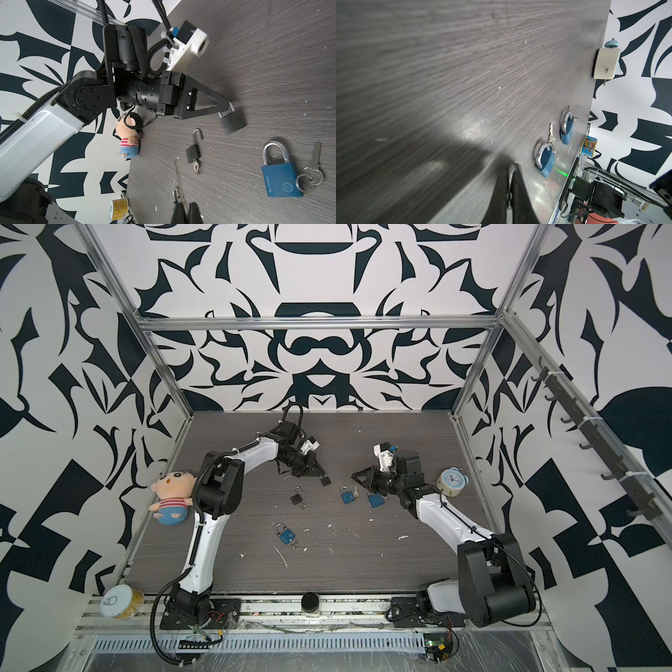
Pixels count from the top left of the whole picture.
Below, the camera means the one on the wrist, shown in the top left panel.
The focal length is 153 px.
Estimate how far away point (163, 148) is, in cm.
46.4
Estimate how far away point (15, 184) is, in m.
0.248
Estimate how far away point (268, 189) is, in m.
0.189
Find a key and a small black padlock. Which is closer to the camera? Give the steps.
Key: pixel (178, 176), depth ≈ 37.5 cm
Small black padlock: pixel (232, 122), depth ≈ 24.9 cm
Compare the depths: 24.9 < 37.5
Answer: small black padlock
